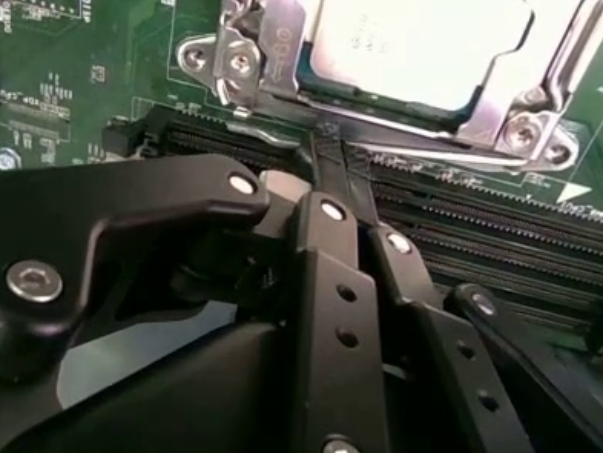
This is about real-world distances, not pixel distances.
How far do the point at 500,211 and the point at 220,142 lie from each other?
0.253 feet

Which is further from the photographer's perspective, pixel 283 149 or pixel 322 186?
pixel 283 149

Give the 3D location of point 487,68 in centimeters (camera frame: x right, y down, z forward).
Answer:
(4.2, -3.6, 13.7)

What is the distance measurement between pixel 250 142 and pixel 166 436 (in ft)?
0.344

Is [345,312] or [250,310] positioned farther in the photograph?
[250,310]

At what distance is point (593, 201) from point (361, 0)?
0.082 m

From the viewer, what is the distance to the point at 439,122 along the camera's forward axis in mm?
149

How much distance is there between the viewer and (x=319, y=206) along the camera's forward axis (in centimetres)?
11.6

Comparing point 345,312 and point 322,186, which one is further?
point 322,186

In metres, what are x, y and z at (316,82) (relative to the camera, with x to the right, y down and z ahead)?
(0.004, -0.035, 0.146)

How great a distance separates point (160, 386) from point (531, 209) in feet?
0.404

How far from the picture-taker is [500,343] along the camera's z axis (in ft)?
0.359

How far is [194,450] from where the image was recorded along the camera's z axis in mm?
66

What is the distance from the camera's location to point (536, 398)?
0.336 ft

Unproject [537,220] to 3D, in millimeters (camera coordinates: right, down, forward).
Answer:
(63, -2, 164)

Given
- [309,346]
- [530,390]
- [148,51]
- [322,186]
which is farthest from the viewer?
[148,51]

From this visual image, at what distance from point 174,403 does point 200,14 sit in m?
0.104

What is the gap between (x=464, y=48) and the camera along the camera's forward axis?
134 mm

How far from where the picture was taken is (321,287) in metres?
0.090

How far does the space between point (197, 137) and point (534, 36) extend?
85 millimetres

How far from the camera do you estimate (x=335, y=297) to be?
0.294 feet

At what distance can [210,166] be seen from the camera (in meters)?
0.111

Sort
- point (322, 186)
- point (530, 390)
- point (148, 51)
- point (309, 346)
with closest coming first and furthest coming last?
point (309, 346) < point (530, 390) < point (322, 186) < point (148, 51)
